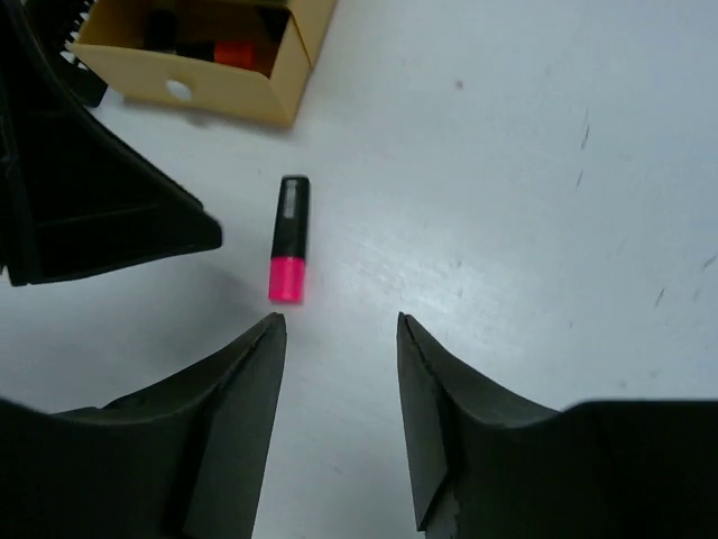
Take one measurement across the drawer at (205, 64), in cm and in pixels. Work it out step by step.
Physical size: about 19.7 cm
Endpoints: (85, 64), (315, 64)
Size in the image = 315 - 85 = 230 px
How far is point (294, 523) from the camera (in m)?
0.314
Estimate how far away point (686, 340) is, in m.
0.303
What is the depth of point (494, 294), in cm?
33.0
